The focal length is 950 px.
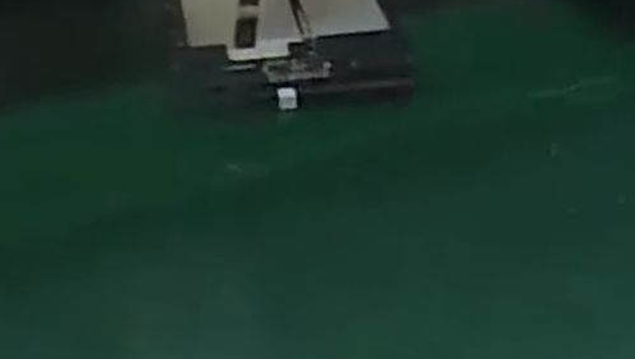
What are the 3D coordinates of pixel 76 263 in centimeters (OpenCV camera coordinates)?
(-17.2, 6.0, 66.6)

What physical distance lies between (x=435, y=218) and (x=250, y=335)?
0.553 feet

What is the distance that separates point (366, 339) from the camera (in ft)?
2.402

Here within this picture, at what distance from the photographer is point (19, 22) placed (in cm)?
107.8

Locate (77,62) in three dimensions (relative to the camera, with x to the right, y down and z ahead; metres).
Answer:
(-0.281, -0.137, 1.104)

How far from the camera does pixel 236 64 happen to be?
58.2 cm

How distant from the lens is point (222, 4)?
63.3 cm

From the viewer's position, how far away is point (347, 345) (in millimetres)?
731

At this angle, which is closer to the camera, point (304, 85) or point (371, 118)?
point (304, 85)

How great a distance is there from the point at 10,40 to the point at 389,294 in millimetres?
588

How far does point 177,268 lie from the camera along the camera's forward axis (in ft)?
2.301

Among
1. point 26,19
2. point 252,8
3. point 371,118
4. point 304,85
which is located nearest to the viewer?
point 304,85

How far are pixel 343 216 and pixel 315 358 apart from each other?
0.370 feet

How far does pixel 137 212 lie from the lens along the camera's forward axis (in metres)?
0.686

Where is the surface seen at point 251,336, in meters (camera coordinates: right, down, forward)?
(-0.051, 0.121, 0.722)

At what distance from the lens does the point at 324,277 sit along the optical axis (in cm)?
73.2

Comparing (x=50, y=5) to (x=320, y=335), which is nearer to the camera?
(x=320, y=335)

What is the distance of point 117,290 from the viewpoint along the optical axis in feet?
2.232

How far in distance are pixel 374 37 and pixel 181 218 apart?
8.05 inches

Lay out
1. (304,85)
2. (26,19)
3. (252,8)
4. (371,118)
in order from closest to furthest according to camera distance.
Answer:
1. (304,85)
2. (252,8)
3. (371,118)
4. (26,19)

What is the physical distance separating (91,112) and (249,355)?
220 mm

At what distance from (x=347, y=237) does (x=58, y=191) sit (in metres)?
0.221

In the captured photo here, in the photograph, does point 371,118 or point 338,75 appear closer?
point 338,75
